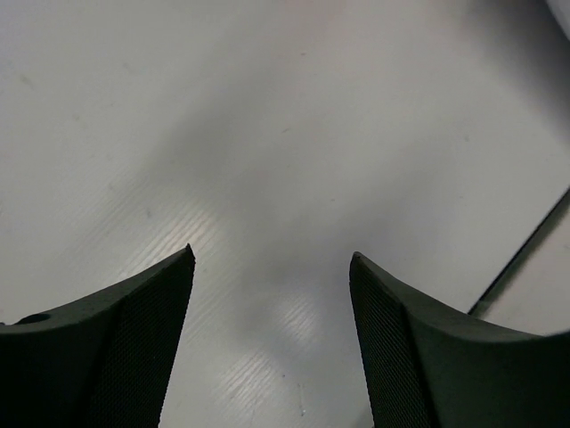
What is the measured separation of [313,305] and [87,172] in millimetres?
228

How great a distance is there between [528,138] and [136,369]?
0.399 metres

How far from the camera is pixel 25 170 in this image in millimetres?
293

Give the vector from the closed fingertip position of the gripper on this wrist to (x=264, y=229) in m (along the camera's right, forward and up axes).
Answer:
(-0.011, 0.160, 0.006)

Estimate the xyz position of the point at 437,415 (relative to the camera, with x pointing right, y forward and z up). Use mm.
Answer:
(31, 69, -40)

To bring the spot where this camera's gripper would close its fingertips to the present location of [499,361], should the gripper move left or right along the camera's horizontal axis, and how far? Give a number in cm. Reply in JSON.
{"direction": "right", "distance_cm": 3.5}

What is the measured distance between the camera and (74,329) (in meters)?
0.069

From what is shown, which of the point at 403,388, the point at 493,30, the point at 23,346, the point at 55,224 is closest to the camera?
the point at 23,346

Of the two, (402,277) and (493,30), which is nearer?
(402,277)

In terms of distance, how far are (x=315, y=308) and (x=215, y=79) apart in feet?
0.739

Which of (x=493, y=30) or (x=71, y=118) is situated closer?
(x=71, y=118)

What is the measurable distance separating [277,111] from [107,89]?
0.153 meters

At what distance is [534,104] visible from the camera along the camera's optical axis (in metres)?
0.350

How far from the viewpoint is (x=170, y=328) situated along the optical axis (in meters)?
0.123

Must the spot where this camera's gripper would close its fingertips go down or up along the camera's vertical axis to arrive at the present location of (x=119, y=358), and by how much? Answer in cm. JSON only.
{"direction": "down", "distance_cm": 1.8}

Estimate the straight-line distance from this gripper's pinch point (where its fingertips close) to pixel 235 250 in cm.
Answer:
16.0

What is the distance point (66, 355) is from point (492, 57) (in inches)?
16.75

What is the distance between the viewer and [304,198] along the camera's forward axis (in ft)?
1.036

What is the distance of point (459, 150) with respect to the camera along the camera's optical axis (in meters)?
0.336

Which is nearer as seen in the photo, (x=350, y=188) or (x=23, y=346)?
(x=23, y=346)

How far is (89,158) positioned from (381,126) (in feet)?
0.871

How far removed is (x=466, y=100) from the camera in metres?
0.343

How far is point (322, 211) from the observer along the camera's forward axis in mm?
316

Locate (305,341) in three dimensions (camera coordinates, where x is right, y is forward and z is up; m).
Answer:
(0.019, 0.303, -0.110)

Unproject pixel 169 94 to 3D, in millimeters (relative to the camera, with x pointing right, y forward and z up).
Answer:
(-103, 313, 109)

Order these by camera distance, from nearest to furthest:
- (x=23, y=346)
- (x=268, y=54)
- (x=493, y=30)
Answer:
(x=23, y=346) → (x=268, y=54) → (x=493, y=30)

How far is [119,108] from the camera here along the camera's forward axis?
1.007 ft
